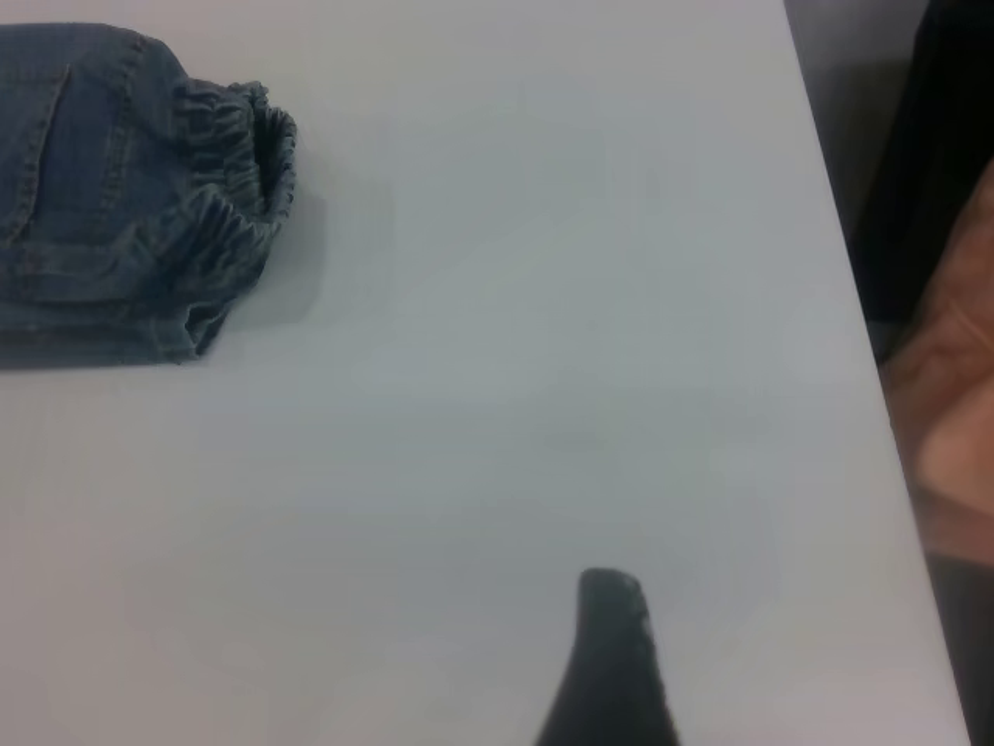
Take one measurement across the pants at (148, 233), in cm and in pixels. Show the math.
True size ≈ 18.1 cm
Edge pixels: (148, 38), (148, 362)
Size in pixels = 362 − 38 = 324 px
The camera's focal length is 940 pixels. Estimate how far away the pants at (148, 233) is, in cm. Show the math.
Distance from the camera = focal length × true size ÷ size in pixels = 940 × 18.1 ÷ 324 = 52.5 cm
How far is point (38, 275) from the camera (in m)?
0.473
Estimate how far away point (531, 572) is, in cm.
43.4
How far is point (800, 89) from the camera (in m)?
0.613
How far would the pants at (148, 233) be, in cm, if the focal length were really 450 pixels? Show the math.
Distance from the camera = focal length × true size ÷ size in pixels = 450 × 18.1 ÷ 324 = 25.1 cm
